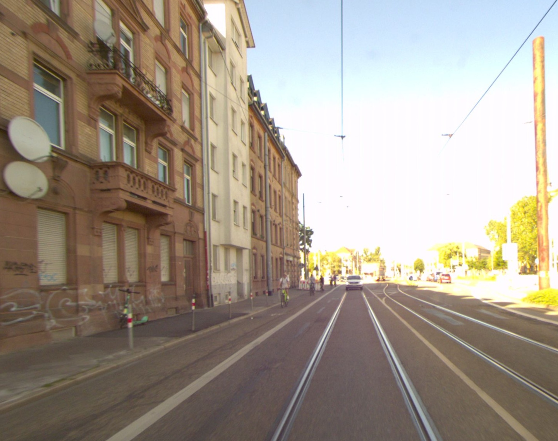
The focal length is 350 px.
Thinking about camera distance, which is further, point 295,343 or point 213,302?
point 213,302

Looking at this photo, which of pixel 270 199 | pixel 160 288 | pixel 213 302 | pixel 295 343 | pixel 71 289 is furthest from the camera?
pixel 270 199

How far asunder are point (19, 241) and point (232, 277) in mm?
13519

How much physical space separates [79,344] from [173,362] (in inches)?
143

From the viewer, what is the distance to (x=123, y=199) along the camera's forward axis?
11.8m

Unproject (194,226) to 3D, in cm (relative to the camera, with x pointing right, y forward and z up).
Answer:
(-376, 1813, -40)

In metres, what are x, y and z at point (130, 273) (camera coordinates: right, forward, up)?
(-4.95, 13.50, -1.96)

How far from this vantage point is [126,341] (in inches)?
407

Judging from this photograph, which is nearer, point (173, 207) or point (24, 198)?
point (24, 198)

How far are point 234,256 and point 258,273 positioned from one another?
5583mm

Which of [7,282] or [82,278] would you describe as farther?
[82,278]

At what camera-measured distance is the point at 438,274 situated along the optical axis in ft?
190

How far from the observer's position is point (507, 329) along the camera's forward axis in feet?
26.3

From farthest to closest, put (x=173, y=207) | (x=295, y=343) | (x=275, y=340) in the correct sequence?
(x=173, y=207) → (x=275, y=340) → (x=295, y=343)

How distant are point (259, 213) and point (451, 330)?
72.0 ft

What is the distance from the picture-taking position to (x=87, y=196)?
11.6m

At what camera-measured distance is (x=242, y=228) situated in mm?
23024

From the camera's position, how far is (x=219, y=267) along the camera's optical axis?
20645mm

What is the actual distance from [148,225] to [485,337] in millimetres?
11854

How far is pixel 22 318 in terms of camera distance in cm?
914

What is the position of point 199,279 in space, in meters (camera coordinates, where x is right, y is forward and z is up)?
(-3.65, 18.14, -2.95)

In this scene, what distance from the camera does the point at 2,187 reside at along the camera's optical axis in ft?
29.8

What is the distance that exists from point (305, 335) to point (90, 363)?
16.1ft
